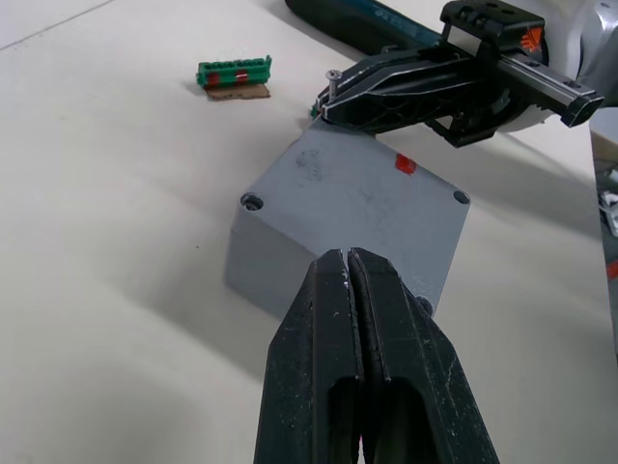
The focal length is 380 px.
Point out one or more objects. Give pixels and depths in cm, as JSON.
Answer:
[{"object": "flat grey lid", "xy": [359, 188], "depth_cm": 14.5}]

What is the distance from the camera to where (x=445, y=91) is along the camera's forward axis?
162mm

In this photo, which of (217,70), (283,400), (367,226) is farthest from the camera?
(217,70)

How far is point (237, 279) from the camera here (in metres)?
0.15

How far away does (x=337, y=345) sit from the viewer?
0.06 m

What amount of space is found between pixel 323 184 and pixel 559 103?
0.313 ft

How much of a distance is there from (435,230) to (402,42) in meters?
0.22

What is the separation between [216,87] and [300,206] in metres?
0.16

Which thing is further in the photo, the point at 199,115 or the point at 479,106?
the point at 199,115

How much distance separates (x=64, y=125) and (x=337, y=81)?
0.15 m

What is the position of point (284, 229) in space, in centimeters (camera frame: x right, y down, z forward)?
(-0.8, 0.0, 12.3)

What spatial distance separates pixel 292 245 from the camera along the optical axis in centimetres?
12.4

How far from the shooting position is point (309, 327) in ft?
0.22

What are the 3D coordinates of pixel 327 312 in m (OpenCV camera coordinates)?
(0.003, 0.014, 0.067)

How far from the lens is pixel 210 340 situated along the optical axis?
15.9 centimetres

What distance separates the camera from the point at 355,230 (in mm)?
132

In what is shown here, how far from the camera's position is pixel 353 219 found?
135mm
